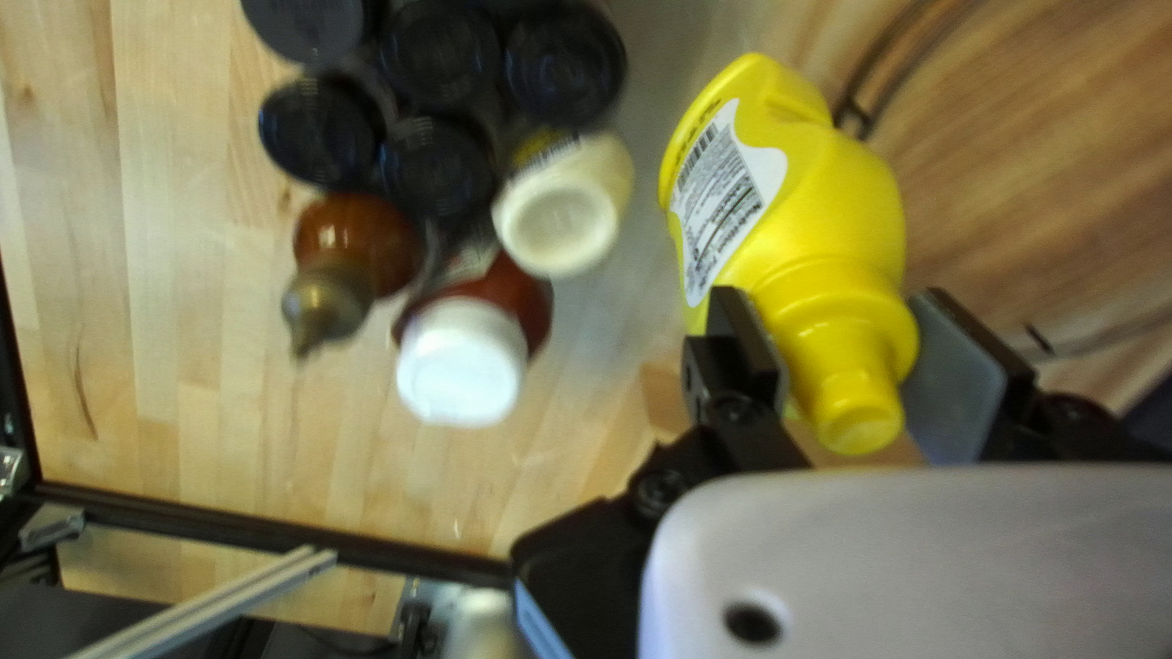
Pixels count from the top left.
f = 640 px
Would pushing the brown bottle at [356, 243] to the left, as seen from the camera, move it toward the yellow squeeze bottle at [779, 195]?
No.

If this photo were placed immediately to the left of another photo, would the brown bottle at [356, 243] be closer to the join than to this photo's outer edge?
No.

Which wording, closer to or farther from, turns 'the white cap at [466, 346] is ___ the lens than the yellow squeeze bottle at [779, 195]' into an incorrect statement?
Closer to.

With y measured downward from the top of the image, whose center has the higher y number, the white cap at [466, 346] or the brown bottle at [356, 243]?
The white cap.

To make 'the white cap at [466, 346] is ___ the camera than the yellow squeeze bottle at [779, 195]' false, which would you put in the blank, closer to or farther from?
Closer to.

